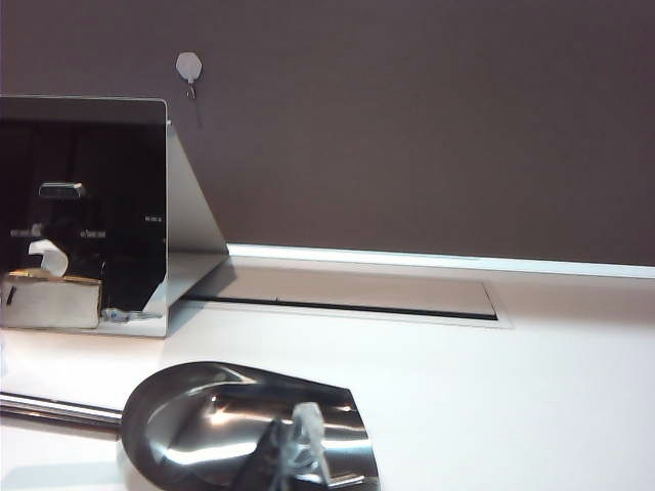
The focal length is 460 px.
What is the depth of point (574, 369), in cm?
44.1
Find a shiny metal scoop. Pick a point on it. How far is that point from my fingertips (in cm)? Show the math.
Where the fingertips would meet: pixel (289, 425), depth ≈ 9.6 cm
Shiny metal scoop: pixel (208, 425), depth ≈ 32.3 cm
Forward = object depth - fingertip depth = 32.3 - 9.6 = 22.7 cm
Right of the fingertips ≈ -7.7 cm
Down from the fingertips ≈ 8.8 cm
Straight-line distance = √(forward² + right² + down²) = √(22.7² + (-7.7)² + 8.8²) = 25.5 cm
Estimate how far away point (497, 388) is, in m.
0.411
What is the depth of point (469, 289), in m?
0.592
